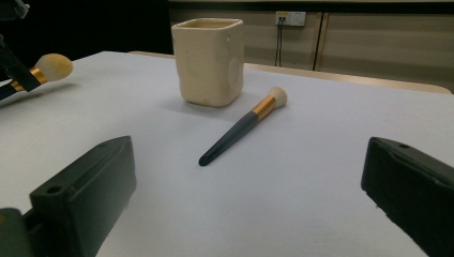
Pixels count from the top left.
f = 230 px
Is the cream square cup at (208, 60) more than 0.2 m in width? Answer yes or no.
no

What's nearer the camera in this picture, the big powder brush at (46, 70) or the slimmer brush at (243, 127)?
The slimmer brush is closer to the camera.

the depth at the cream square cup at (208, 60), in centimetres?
Maybe 29.6 cm.

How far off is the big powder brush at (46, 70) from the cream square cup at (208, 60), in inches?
~12.2 in

